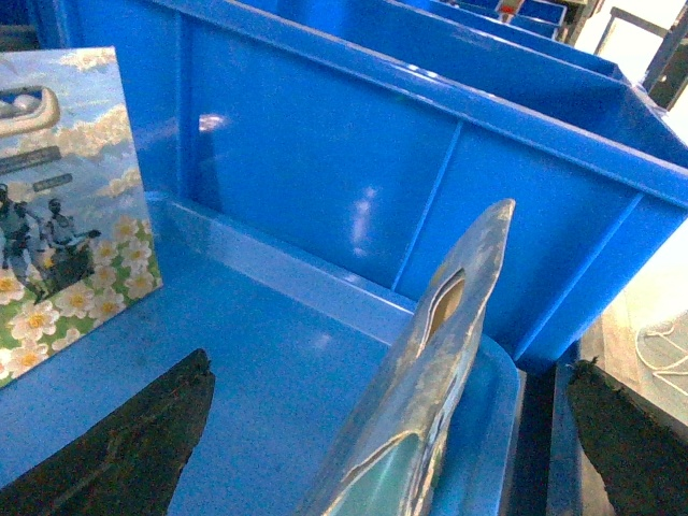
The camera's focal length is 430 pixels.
From the end effector fingertips to the blue tray located at (295, 332) it is 20.7 cm.
